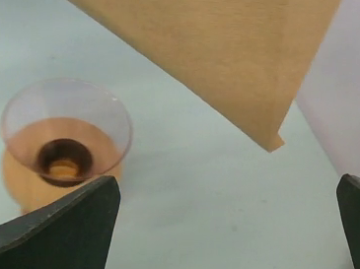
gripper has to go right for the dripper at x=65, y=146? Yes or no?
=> no
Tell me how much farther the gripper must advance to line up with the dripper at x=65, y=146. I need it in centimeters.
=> 18.6
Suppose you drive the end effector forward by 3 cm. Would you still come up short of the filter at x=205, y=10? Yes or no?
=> yes
